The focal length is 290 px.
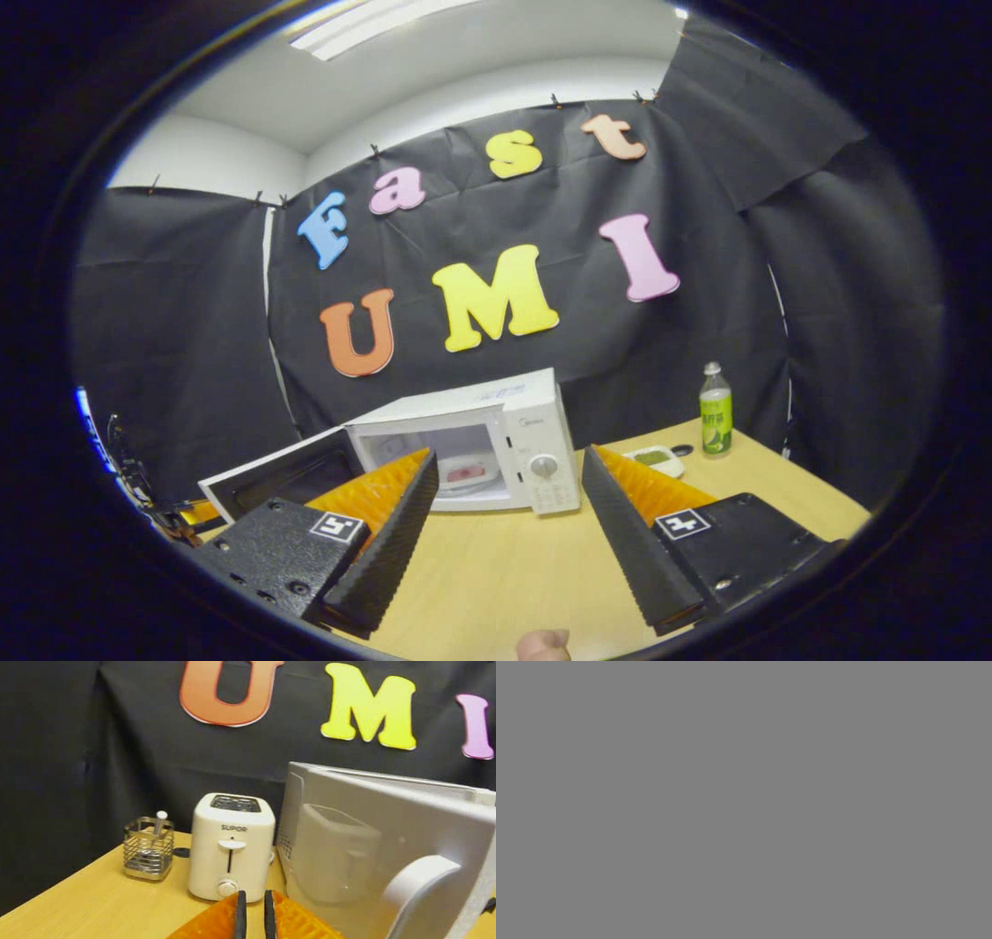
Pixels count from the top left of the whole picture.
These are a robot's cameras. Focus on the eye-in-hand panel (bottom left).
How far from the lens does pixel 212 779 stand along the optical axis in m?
0.773

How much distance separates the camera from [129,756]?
75.6 cm

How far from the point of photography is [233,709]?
752mm

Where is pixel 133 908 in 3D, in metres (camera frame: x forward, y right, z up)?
(0.338, -0.157, -0.170)

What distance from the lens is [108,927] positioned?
279 mm

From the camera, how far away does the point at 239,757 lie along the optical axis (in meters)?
0.771

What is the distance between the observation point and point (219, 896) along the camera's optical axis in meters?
0.391

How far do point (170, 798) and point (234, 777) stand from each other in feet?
0.638

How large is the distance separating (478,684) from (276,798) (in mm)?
952

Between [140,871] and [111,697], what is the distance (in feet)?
1.952

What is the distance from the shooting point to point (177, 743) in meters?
0.751

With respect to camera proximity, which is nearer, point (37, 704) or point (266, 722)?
point (37, 704)

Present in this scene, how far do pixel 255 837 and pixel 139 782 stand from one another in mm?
519

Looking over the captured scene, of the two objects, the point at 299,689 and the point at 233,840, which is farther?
the point at 299,689

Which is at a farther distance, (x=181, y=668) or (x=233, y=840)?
(x=181, y=668)

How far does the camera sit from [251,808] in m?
0.453

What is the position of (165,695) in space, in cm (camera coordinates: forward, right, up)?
(72.8, -24.2, 33.5)
